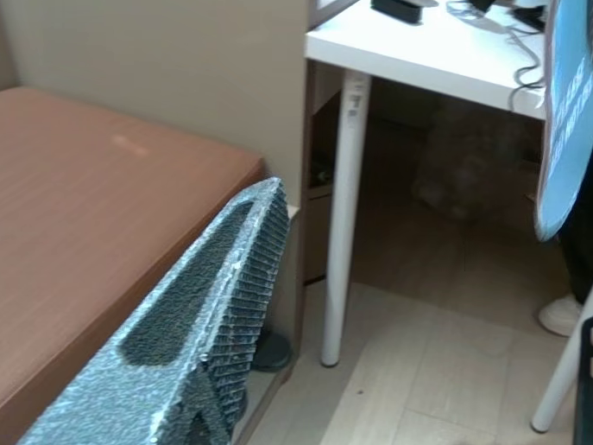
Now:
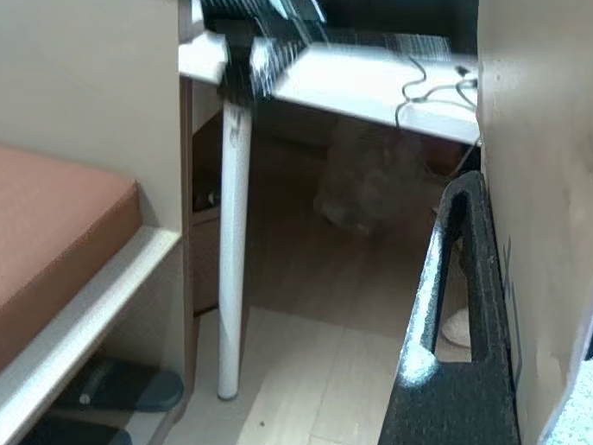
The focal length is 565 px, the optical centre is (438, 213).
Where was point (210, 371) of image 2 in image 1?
[314, 338]
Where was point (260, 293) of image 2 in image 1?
[359, 269]
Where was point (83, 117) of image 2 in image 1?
[219, 97]
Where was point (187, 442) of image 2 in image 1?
[293, 402]
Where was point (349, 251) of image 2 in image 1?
[444, 233]
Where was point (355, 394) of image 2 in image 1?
[448, 372]
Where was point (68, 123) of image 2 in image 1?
[206, 103]
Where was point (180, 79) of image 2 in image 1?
[307, 60]
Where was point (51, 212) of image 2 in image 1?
[192, 183]
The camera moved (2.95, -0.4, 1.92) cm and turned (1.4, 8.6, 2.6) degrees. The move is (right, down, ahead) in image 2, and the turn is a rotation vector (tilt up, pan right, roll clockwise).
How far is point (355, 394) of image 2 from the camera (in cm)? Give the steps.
Same point in image 1: (448, 372)
Lens distortion: small
Without the rotation = (448, 372) rotated by (-1.4, -8.6, -2.6) degrees = (370, 390)
Parallax in x = 370 - 355 = 15 px
Pixels from centre = 370 - 438 = -68 px
Depth = (focal length * move right - pixels from centre * move ahead) / parallax = (565 * 2.95 - (-68) * 1.92) / 15 = (1666.75 - (-130.56)) / 15 = 1797.31 / 15 = 119.8 cm
